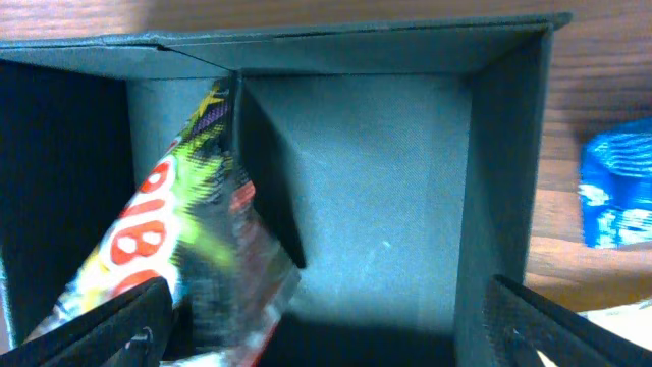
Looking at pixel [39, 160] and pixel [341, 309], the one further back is pixel [341, 309].
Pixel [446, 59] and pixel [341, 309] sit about 5.6 inches from each other.
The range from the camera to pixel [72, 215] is 6.5 inches.
